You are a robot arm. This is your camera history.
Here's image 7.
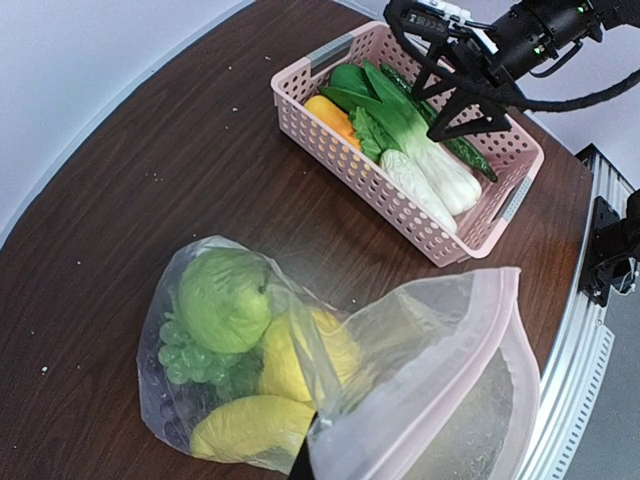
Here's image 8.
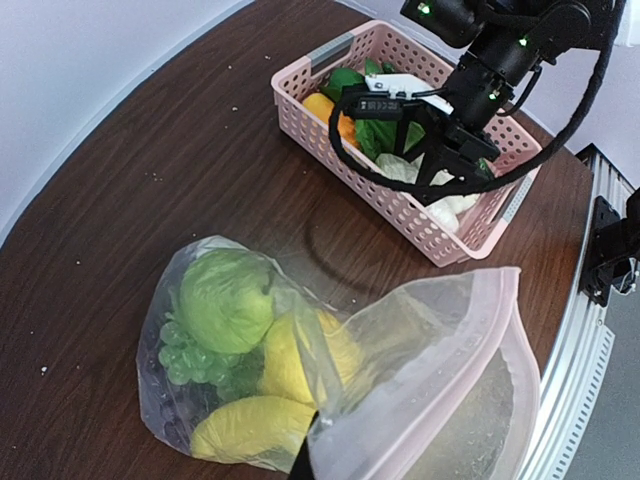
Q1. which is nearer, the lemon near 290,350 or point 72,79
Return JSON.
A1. {"value": "lemon near 290,350"}

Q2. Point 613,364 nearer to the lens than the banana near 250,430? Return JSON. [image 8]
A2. {"value": false}

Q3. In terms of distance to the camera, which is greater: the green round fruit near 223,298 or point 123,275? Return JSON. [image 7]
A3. {"value": "point 123,275"}

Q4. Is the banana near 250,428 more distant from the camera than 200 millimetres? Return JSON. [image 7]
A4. {"value": false}

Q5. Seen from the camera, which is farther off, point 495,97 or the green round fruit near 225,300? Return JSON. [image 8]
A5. {"value": "point 495,97"}

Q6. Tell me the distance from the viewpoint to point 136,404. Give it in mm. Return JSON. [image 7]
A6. {"value_mm": 295}

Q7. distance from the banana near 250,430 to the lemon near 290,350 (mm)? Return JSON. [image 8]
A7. {"value_mm": 49}

